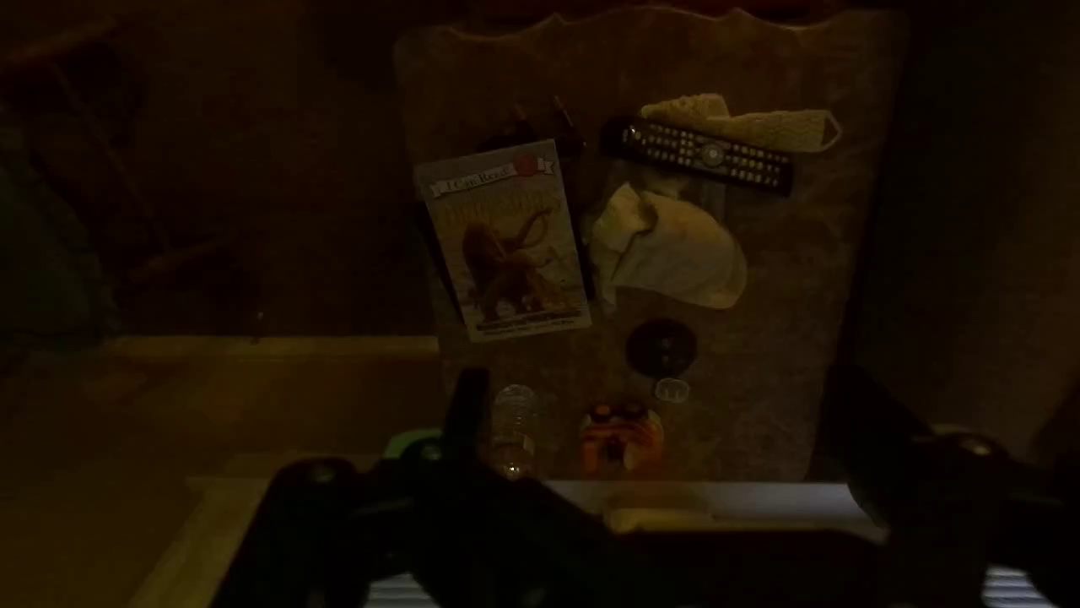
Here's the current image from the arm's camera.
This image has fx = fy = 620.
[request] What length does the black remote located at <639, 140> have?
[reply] 8.6 inches.
